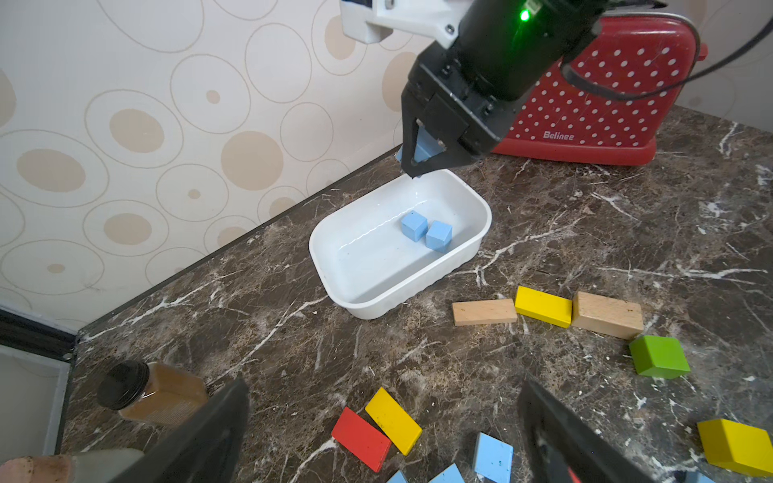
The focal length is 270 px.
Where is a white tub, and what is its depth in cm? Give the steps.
Position in the image: (374, 267)
Edge pixels: (372, 191), (430, 284)
Apparent size = sqrt((430 - 372)**2 + (284 - 191)**2) = 110 px
True size ~ 16.7 cm
Distance = focal length * true size / apparent size = 270 * 16.7 / 110 = 41.0 cm
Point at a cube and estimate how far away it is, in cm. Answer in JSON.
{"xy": [658, 354], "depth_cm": 26.6}
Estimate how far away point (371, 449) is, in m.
0.28
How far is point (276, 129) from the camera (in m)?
0.48
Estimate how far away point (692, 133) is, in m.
0.46
